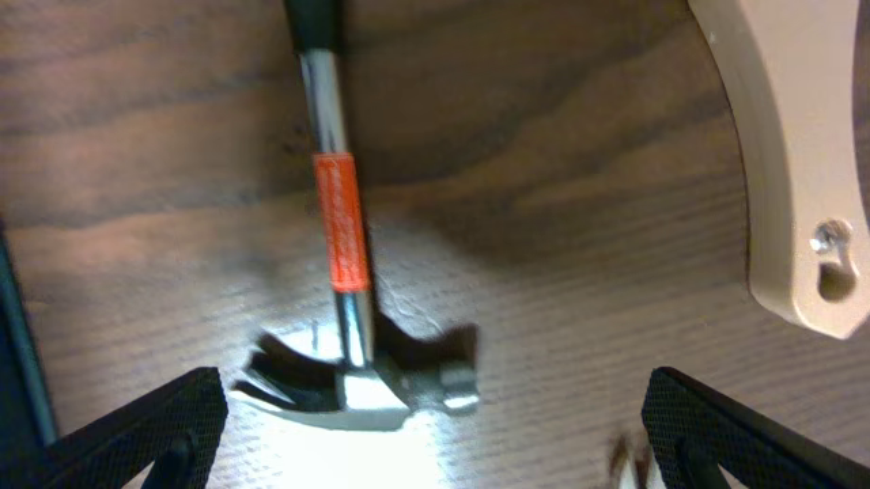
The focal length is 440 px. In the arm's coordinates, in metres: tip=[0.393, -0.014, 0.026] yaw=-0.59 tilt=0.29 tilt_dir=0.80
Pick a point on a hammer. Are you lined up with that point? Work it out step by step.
Hammer: at (360, 394)
Spot straight below the gripper: (424, 341)
Error right in the image ≈ -0.017 m
Error up in the image ≈ -0.010 m
Image right, in the arm's axes = (cos(yaw), sin(yaw)) = (cos(-0.59), sin(-0.59)) = (0.831, -0.556)
Image up, in the arm's axes = (-sin(yaw), cos(yaw)) = (0.556, 0.831)
Move = error right × image right + error up × image up = -0.017 × (0.831, -0.556) + (-0.010) × (0.556, 0.831) = (-0.020, 0.001) m
New position = tip + move = (0.393, -0.014) + (-0.020, 0.001) = (0.373, -0.013) m
Distance to move = √((-0.020)² + 0.001²) = 0.02002 m
Lined up (within 0.02 m)? 0.02002 ≥ 0.02, so no
